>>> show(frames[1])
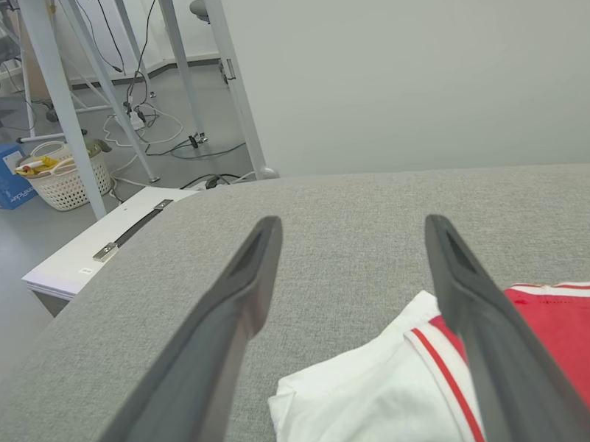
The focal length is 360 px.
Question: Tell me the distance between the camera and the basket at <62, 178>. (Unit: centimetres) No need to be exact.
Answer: 124 cm

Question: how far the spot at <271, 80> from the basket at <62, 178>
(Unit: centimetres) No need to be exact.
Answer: 95 cm

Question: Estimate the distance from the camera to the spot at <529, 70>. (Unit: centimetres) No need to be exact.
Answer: 48 cm

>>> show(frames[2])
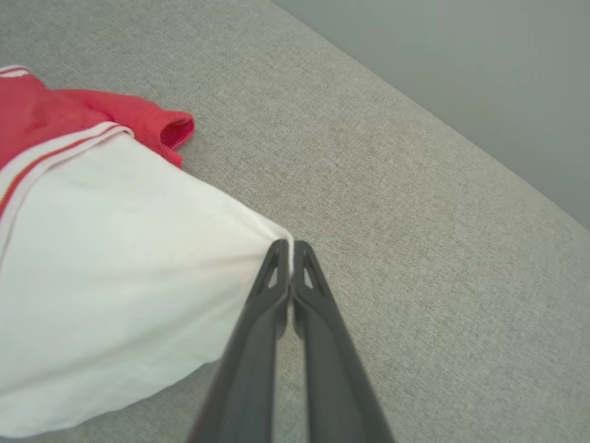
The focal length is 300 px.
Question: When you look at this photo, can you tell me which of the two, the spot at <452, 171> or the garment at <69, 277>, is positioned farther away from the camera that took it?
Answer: The spot at <452, 171>

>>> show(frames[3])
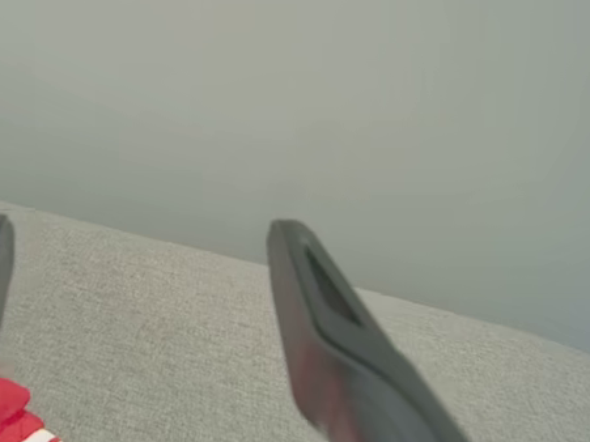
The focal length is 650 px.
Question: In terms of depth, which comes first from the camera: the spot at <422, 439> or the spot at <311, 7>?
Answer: The spot at <422, 439>

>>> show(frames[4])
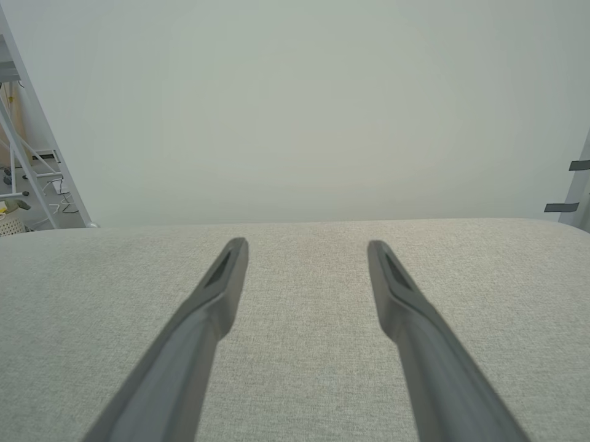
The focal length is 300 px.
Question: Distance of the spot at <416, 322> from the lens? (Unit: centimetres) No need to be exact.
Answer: 7 cm

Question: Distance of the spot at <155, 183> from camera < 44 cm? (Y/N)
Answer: N

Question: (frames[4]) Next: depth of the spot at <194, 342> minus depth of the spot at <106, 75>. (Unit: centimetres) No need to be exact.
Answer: -57 cm

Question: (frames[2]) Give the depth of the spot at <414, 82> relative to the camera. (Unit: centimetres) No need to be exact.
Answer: 44 cm

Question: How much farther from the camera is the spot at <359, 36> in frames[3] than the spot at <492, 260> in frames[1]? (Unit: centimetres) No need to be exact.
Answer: 32 cm

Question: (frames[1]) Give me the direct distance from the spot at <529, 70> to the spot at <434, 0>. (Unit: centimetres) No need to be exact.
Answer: 18 cm

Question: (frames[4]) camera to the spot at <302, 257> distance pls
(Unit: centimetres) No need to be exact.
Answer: 39 cm

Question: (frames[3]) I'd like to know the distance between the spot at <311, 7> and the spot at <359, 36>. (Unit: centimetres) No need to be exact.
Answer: 5 cm

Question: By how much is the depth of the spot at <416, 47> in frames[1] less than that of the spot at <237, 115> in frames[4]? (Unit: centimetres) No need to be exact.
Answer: 13 cm

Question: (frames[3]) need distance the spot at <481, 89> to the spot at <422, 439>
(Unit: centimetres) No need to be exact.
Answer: 56 cm

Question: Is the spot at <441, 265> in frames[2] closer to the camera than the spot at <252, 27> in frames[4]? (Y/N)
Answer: Y

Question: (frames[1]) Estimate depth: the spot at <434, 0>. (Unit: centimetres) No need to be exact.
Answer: 47 cm

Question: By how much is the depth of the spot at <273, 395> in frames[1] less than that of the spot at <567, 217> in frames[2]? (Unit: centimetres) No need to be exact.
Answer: 6 cm

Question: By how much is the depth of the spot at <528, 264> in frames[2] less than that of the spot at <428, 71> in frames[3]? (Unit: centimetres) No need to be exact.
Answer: 36 cm

